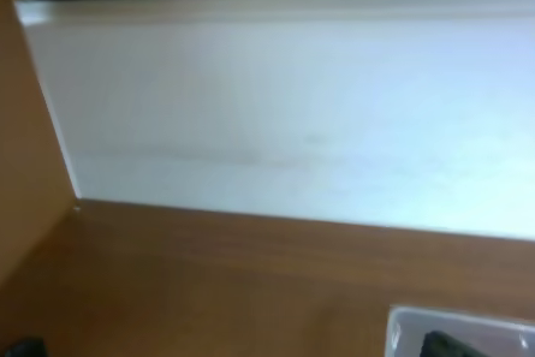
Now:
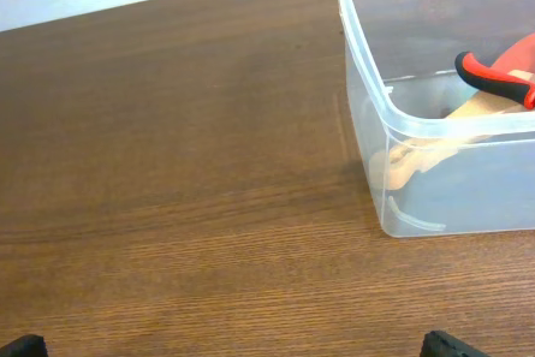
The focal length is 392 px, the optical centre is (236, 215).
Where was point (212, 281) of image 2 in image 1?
out of view
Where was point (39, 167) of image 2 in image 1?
[177, 349]
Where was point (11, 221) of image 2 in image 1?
out of view
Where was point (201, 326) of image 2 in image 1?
out of view
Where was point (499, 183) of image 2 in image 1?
out of view
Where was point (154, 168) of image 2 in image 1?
out of view
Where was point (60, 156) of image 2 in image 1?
[191, 345]
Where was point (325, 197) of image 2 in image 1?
out of view
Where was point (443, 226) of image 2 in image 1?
out of view
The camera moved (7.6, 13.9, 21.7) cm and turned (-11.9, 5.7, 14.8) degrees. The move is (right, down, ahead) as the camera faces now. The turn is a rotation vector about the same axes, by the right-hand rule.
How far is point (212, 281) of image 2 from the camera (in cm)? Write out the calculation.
Same point in image 1: out of view, so can't triangulate
Depth ~ 24.5 cm
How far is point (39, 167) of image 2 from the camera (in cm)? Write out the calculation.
Same point in image 1: (177, 349)
Lens distortion: small
Without the rotation = (177, 349) rotated by (11.9, -5.7, -14.8) degrees = (166, 280)
Disparity in x = 166 - 39 = 127 px
Pixels from centre = 166 - 236 = -70 px
Depth = (focal length * move right - pixels from centre * move ahead) / disparity = (392 * 7.6 - (-70) * 21.7) / 127 = (2979.2 - (-1519)) / 127 = 4498.2 / 127 = 35.4 cm
